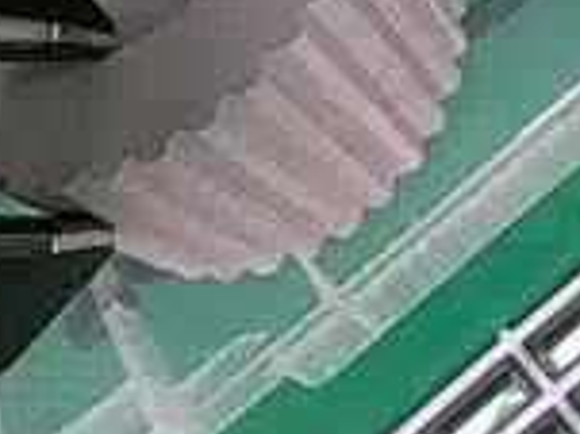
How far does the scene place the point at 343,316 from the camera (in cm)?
18.9

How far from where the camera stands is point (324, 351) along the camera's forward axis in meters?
0.195

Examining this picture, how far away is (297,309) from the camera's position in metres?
0.182

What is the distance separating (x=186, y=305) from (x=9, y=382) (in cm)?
4.2

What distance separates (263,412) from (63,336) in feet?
0.803

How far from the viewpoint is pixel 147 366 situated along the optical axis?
0.193m

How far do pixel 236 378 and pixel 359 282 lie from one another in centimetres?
3.2

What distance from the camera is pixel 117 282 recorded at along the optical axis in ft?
0.700

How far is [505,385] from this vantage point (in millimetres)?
468

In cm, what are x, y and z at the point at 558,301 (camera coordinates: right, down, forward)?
(15.9, 5.1, 47.9)

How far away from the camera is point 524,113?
0.176 metres

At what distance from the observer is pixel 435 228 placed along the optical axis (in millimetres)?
182

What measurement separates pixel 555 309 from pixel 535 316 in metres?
0.012

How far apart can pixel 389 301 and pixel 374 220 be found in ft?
0.069

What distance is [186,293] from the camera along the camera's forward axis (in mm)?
202

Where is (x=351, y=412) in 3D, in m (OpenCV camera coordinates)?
(0.036, 0.109, 0.476)

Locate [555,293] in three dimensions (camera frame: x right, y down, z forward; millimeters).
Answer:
(160, 47, 490)
